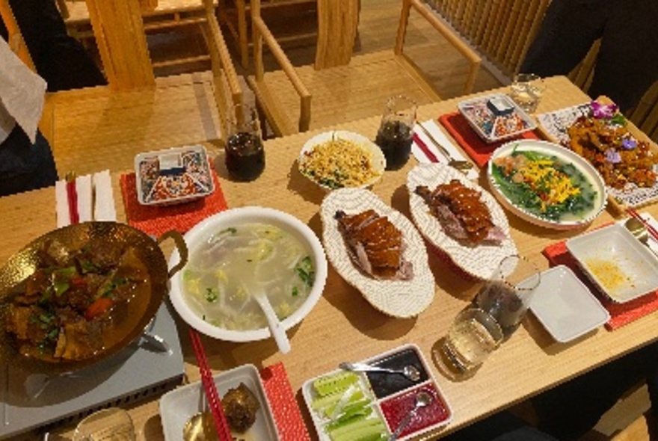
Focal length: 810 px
Question: I'm wondering how far the drinking glass near column 509, row 291 is from the braised meat in wok near column 75, row 300. Answer in feet. Roughly is fine.
Answer: 2 feet

Question: Estimate depth: the drinking glass near column 509, row 291.
Options: 2 feet | 4 feet
Answer: 4 feet

Question: Depth-wise, the white square bowl near column 566, row 305 or the braised meat in wok: which comes first?
Options: the braised meat in wok | the white square bowl
Answer: the braised meat in wok

Question: How far does the camera sit from the red placemat near column 168, row 213?
Options: 5 feet | 2 feet
Answer: 5 feet

